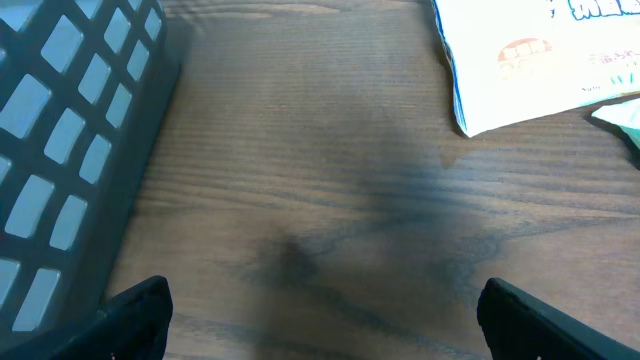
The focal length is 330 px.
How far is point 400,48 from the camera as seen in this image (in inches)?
9.61

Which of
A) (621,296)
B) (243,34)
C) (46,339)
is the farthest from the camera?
(243,34)

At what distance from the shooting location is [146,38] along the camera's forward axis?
206 millimetres

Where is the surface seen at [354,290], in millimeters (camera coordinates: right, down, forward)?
(17, 59, 176)

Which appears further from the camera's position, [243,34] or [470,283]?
[243,34]

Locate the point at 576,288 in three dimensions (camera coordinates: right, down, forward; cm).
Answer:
(12.7, 5.4, 16.1)

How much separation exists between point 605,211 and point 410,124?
117 millimetres

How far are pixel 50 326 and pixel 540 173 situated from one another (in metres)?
0.266

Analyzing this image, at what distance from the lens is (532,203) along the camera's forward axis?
18.2 cm

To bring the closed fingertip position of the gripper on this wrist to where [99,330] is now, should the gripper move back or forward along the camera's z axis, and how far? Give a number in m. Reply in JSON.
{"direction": "back", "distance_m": 0.024}

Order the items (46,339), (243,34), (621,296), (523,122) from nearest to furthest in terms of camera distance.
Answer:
(46,339) < (621,296) < (523,122) < (243,34)

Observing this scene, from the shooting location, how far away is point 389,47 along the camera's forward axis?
9.69 inches

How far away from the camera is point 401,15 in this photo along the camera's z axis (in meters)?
0.259

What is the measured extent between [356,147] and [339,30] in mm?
112

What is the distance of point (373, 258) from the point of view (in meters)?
0.181

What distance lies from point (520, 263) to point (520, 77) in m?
0.108

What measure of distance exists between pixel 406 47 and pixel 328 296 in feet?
0.613

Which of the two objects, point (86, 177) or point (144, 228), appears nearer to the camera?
point (86, 177)

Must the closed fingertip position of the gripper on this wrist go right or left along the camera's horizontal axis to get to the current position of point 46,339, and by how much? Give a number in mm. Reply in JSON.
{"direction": "left", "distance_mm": 53}

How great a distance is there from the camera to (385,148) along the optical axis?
209 mm

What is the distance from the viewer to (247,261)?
0.626 ft

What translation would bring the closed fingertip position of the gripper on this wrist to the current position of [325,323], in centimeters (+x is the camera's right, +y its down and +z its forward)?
(0.3, 4.1, 7.5)

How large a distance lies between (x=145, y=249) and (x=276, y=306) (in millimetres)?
93

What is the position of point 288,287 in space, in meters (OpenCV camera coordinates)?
(-0.019, 0.059, 0.181)

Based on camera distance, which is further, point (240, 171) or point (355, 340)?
point (240, 171)

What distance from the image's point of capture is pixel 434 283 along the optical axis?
0.562 feet

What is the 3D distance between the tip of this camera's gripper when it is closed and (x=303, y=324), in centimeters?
8.8
